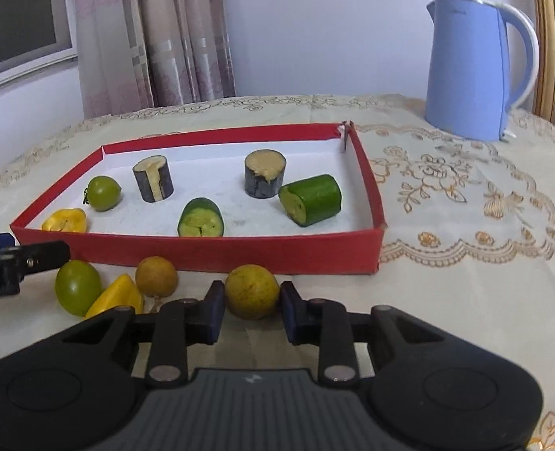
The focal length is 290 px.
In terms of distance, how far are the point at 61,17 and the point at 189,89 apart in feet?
1.979

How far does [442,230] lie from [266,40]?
46.80 inches

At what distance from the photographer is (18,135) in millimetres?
674

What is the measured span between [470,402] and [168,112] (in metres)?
0.652

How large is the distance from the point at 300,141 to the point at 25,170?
1.687 feet

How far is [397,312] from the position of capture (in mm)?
86

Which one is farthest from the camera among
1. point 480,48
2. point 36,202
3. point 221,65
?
point 221,65

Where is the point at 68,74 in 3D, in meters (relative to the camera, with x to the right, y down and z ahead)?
(-0.739, -0.541, 0.774)

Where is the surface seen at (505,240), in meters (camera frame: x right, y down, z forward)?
(0.188, 0.014, 0.192)

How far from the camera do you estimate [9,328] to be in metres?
0.139

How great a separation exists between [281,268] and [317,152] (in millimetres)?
181

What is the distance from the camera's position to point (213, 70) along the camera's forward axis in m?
1.063

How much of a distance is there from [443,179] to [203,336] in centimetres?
28.0

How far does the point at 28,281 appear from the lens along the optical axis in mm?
181

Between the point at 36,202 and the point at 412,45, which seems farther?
the point at 412,45

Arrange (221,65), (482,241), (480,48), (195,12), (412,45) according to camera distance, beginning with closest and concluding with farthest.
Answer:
1. (482,241)
2. (480,48)
3. (412,45)
4. (195,12)
5. (221,65)

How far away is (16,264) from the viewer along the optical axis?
0.108 m

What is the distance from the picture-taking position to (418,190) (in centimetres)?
26.1

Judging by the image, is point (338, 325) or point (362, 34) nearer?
point (338, 325)

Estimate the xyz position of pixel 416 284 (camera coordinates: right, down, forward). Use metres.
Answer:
(0.088, 0.037, 0.172)

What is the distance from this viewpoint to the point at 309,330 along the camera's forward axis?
95 mm

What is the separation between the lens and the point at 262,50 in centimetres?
112.4

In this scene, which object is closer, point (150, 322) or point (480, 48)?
point (150, 322)
